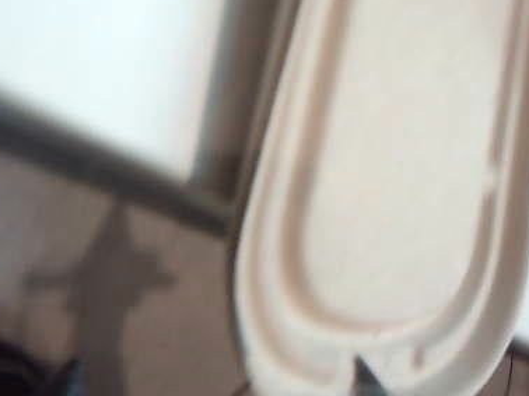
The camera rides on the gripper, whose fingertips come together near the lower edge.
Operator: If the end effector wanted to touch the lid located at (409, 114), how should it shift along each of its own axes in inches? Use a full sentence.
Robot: The displacement from the fingertips to the lid located at (409, 114) in the end-effector frame is 1.7 inches to the right, 0.1 inches up and 3.3 inches forward.
